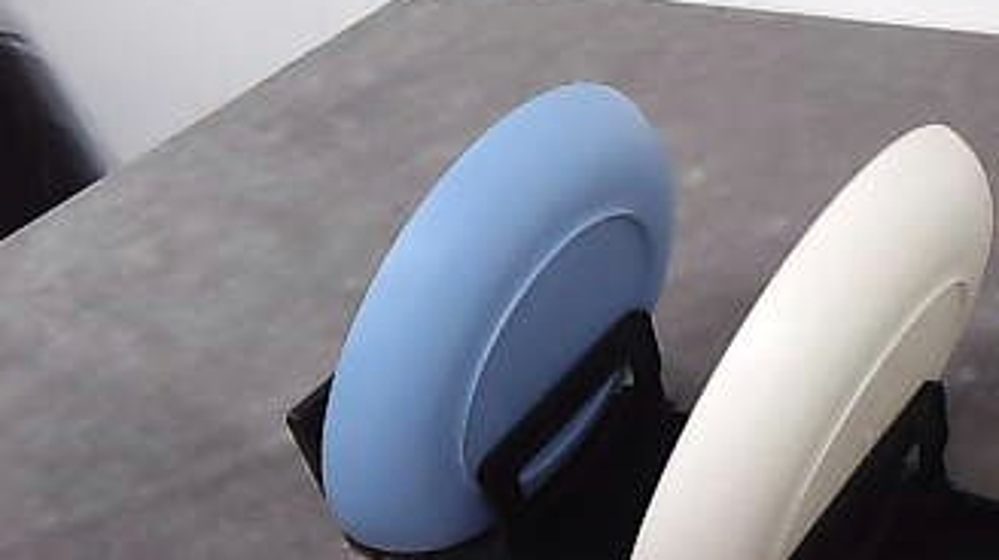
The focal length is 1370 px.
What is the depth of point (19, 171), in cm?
173.0
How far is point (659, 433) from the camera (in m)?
0.601
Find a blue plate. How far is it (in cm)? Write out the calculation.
Pixel: (540, 238)
Edge pixels: (340, 518), (641, 115)
Apparent size = √((641 - 340)² + (518 - 115)²) = 503 px
Actual size ≈ 18.3 cm
Depth = focal length · actual size / apparent size = 1370 · 18.3 / 503 = 49.8 cm
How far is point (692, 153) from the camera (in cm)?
81.5
